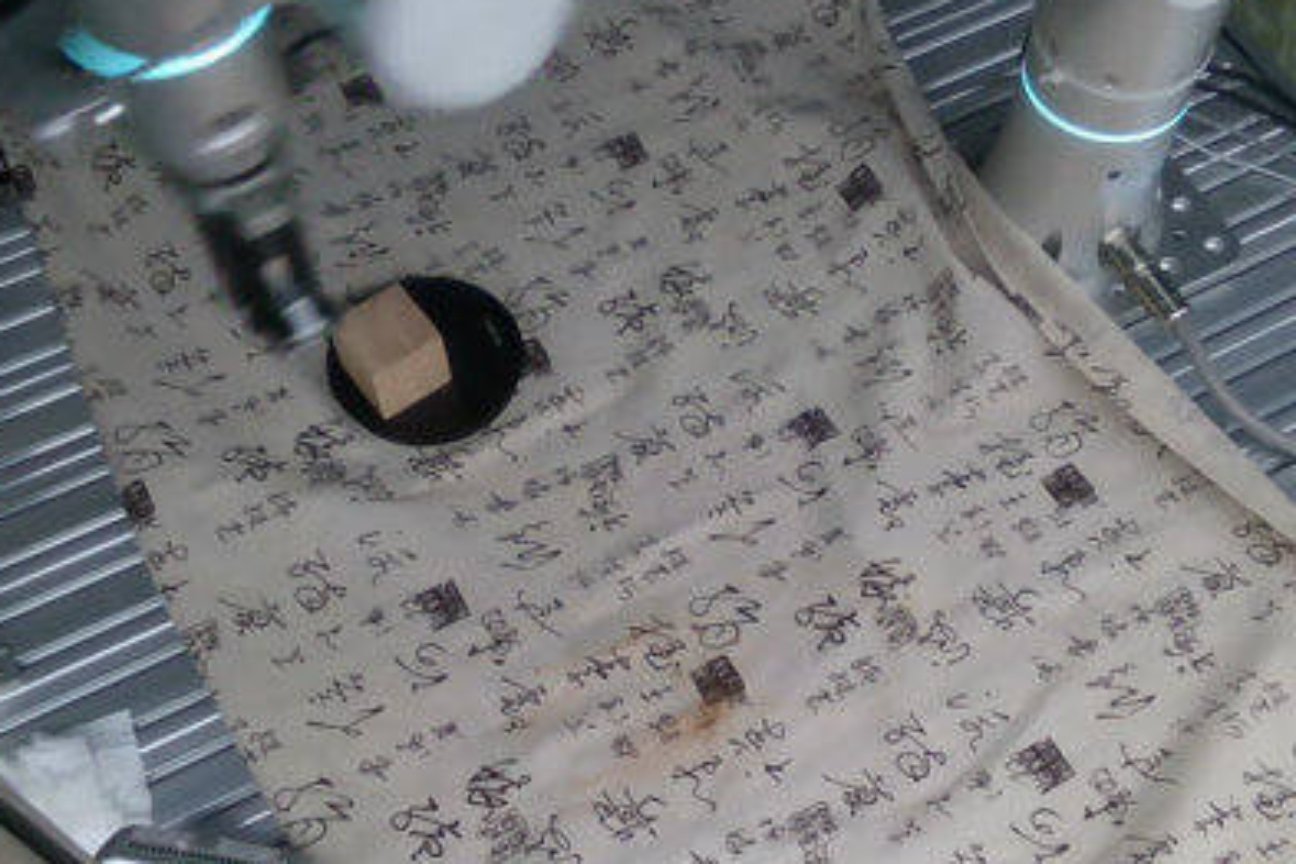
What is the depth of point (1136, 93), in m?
1.038
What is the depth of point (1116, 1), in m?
0.977
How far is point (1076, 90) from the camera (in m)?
1.052
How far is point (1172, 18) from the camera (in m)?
0.976
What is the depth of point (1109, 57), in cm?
101.5
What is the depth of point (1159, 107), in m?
1.055
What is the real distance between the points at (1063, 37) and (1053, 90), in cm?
4.6
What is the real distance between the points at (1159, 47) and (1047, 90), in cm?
9.5
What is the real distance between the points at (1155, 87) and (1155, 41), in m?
0.046
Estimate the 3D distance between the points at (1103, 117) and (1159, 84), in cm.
4.5
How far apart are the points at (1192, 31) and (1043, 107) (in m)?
0.124
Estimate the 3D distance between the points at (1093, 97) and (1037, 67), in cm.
5.0
